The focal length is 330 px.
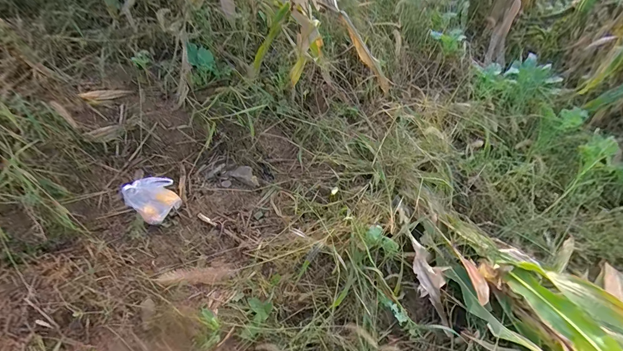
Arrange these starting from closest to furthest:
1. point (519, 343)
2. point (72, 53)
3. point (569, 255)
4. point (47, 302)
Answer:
point (47, 302)
point (519, 343)
point (569, 255)
point (72, 53)

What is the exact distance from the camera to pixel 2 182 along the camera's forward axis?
44.08 inches

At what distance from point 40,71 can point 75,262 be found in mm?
798

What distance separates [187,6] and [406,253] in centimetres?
171.6

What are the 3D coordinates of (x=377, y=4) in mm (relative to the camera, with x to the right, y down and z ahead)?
(488, -1269, 2422)

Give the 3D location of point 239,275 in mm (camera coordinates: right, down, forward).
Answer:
(-272, 376, 1227)

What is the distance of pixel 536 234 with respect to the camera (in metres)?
1.555

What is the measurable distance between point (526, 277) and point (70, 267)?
5.315ft

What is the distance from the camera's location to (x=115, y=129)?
4.591 feet

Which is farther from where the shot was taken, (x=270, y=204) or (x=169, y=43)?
(x=169, y=43)

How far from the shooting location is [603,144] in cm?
143.9

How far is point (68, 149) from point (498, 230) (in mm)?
1940

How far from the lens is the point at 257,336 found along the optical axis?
1103 millimetres

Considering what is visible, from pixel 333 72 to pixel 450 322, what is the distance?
1.554 metres

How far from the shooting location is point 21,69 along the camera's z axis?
53.20 inches

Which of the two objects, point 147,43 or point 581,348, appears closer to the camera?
point 581,348

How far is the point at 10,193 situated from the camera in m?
1.133

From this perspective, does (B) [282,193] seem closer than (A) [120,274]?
No

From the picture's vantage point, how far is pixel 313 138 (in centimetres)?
174.3

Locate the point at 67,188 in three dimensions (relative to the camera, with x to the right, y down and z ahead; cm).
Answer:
(-91.1, 5.0, 121.8)

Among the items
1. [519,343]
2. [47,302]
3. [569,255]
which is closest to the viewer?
[47,302]

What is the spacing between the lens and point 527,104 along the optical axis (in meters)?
1.951

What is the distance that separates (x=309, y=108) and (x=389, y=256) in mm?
1094
